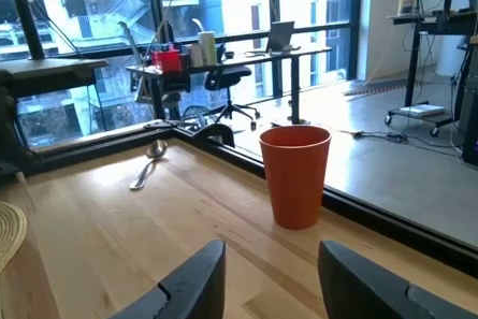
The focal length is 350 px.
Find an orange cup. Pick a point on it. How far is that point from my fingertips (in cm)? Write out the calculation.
Where the fingertips would meet: pixel (278, 253), depth ≈ 10.9 cm
Orange cup: pixel (284, 160), depth ≈ 36.3 cm
Ahead = object depth - fingertip depth = 36.3 - 10.9 = 25.4 cm
Right of the fingertips ≈ 3.1 cm
Down from the fingertips ≈ -5.3 cm
Total distance = √(ahead² + right² + down²) = √(25.4² + 3.1² + (-5.3)²) = 26.1 cm
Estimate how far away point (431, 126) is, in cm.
326.6
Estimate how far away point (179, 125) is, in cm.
79.3
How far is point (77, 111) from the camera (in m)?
3.281
